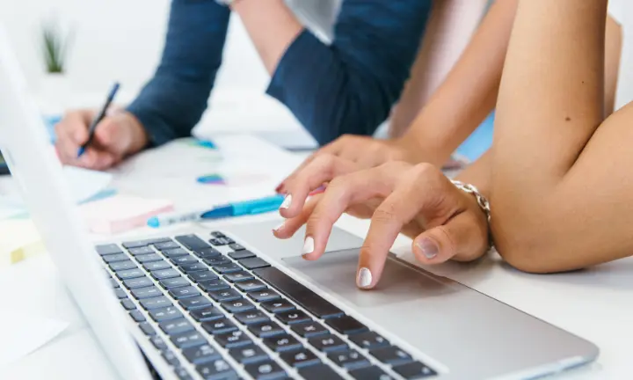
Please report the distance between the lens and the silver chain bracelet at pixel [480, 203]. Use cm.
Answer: Approximately 74.0 cm
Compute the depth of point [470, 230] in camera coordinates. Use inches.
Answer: Approximately 27.1 in
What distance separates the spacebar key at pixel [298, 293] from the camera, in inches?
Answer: Approximately 23.9 in
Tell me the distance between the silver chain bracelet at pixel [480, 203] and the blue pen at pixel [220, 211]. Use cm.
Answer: Approximately 21.3 cm
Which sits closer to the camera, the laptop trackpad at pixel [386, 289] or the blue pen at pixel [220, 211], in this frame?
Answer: The laptop trackpad
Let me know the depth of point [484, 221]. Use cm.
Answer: Approximately 72.0 cm
